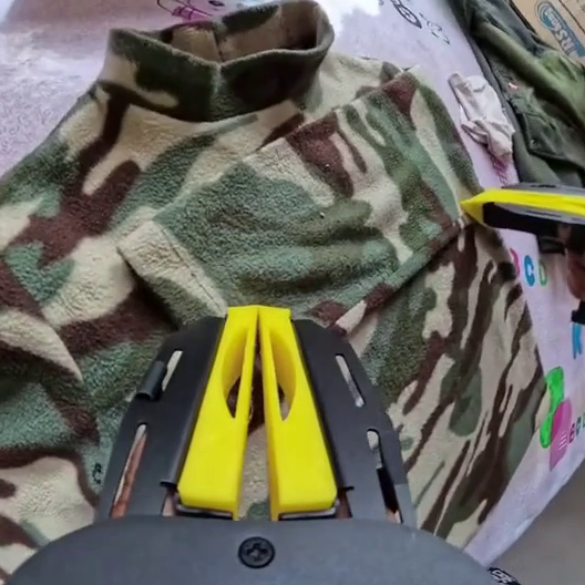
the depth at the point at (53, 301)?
123 millimetres
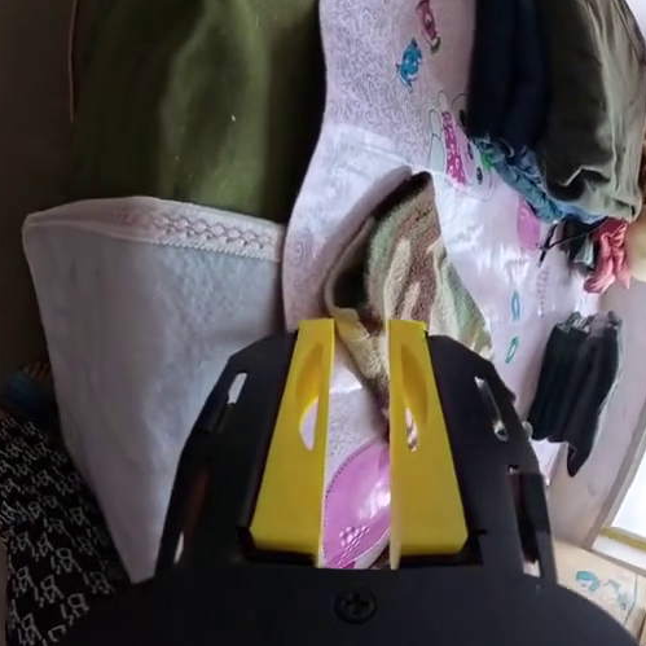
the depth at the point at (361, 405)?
259 millimetres
